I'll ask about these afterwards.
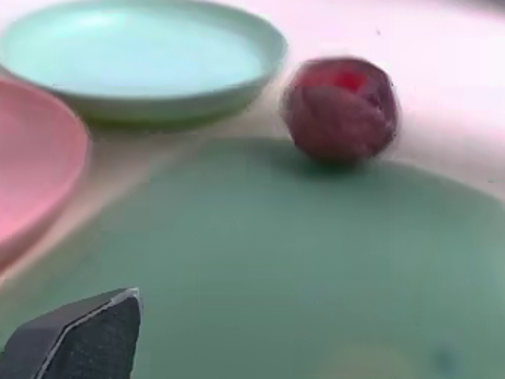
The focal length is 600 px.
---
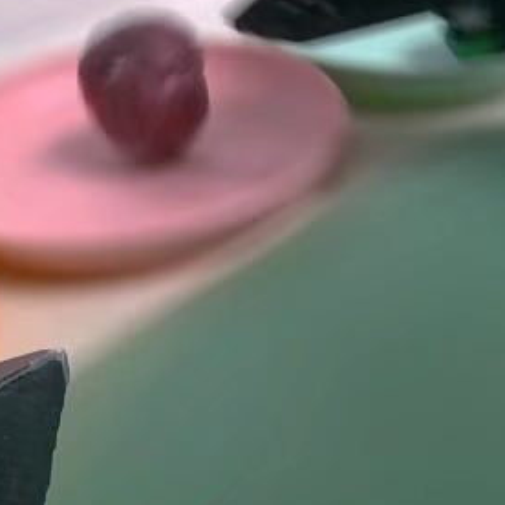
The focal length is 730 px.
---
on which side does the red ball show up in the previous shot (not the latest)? Right
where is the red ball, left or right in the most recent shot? Left
